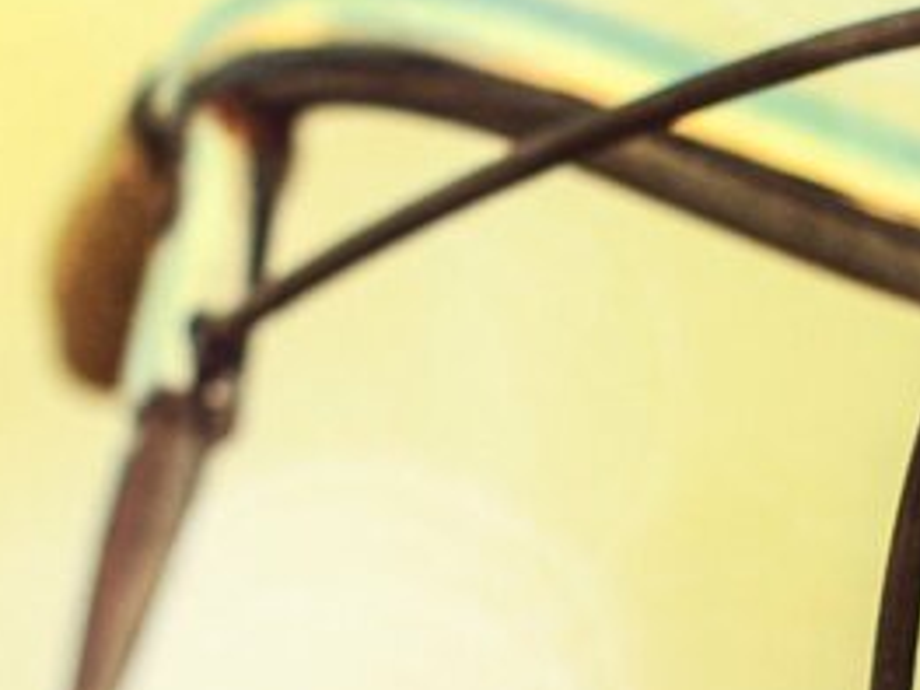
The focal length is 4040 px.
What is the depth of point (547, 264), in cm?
88.7
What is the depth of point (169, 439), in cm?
68.3
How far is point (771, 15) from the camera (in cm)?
87.1
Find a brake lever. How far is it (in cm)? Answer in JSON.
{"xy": [145, 537], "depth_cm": 68.9}
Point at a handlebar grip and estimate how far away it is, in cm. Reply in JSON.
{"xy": [110, 250], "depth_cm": 74.9}
